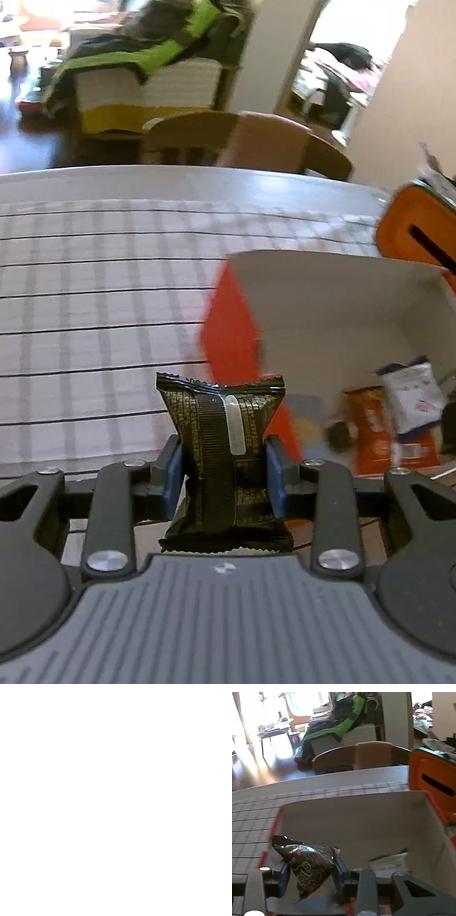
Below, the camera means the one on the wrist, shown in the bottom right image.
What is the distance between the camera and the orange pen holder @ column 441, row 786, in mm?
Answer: Approx. 382 mm
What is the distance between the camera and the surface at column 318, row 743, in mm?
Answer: Approx. 1880 mm
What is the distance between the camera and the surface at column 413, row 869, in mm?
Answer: Approx. 319 mm
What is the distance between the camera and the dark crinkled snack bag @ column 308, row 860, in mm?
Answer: Approx. 108 mm
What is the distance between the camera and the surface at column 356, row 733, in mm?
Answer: Approx. 1870 mm
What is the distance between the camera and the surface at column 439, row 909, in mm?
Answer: Approx. 56 mm
